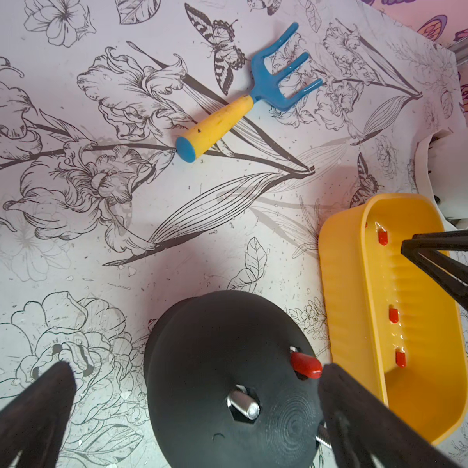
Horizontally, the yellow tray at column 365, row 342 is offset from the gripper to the right.
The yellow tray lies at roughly 0.259 metres from the camera.
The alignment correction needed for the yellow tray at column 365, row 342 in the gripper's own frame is 0.166 metres right and 0.122 metres down.
